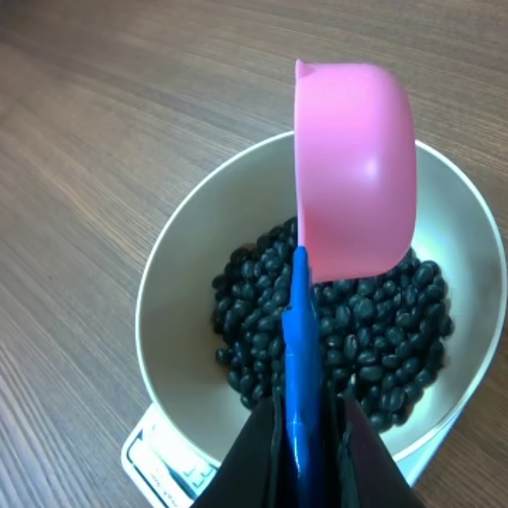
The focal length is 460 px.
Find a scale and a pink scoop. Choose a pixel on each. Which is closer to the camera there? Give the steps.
Scale: pixel (171, 473), depth ~ 26.9 cm
Pink scoop: pixel (356, 155), depth ~ 12.4 cm
Compare the depths: 12.4 < 26.9
Answer: pink scoop
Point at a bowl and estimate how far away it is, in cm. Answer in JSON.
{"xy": [240, 202], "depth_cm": 25.9}
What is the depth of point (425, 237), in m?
0.250
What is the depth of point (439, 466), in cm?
24.2
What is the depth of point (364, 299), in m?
0.231
